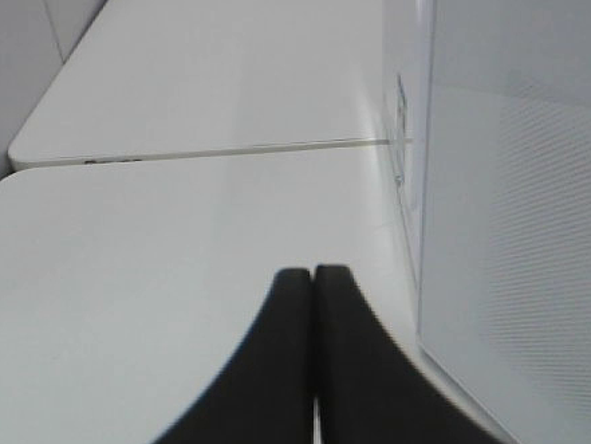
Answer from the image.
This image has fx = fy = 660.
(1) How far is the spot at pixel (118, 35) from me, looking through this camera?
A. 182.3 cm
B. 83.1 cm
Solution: B
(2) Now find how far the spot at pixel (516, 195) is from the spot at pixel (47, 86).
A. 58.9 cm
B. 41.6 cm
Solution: A
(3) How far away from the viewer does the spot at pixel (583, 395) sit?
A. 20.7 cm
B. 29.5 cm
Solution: B
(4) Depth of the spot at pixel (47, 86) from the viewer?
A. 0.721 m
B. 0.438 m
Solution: A
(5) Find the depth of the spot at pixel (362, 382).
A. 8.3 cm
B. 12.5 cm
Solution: A
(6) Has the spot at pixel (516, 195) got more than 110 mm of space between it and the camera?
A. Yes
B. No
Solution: A
